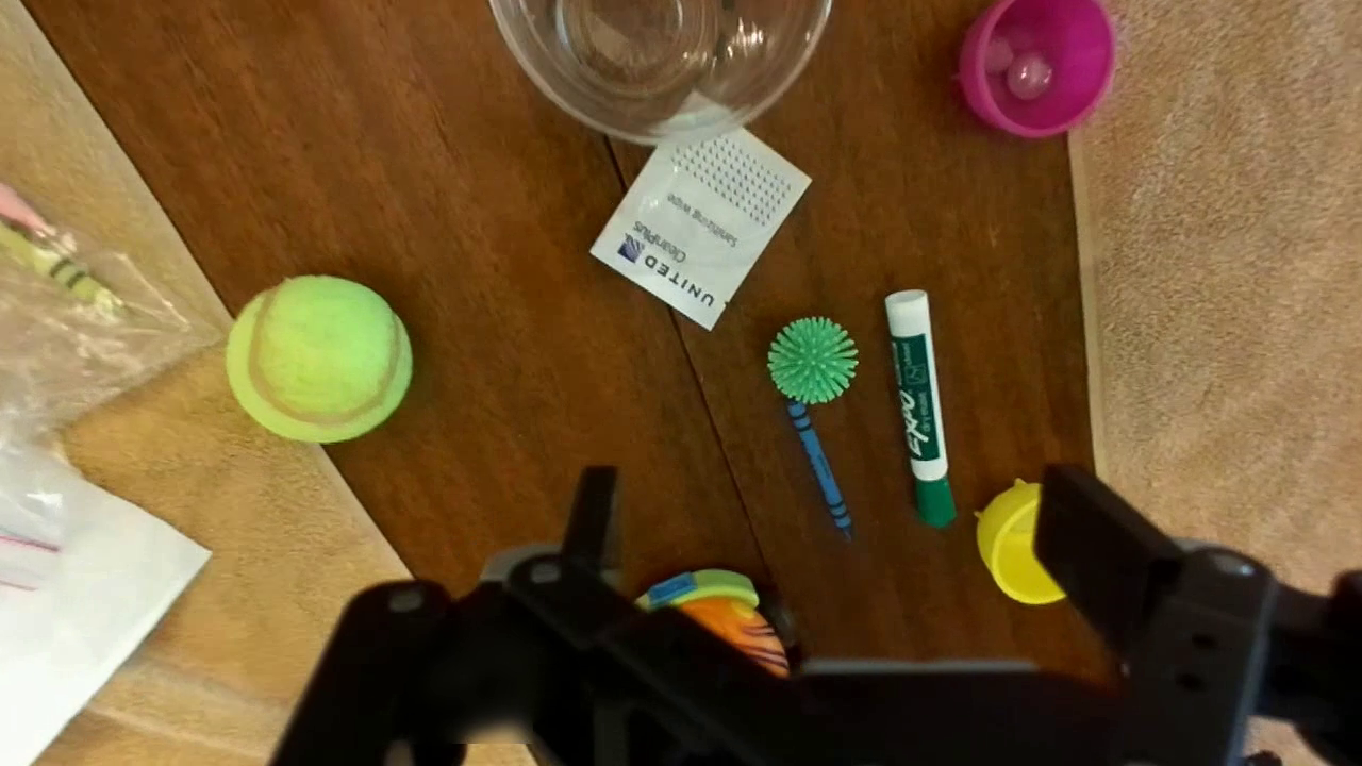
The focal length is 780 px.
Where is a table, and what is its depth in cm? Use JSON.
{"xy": [500, 340], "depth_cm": 34.3}
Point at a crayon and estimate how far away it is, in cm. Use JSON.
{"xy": [818, 469], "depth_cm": 37.2}
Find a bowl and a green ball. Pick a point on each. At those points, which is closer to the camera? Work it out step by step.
Bowl: at (1006, 537), depth: about 39.2 cm
Green ball: at (814, 360), depth: about 33.5 cm
Comparison: 33.5 < 39.2
Closer: green ball
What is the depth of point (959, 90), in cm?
34.0
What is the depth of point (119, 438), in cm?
32.0
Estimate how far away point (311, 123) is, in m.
0.306
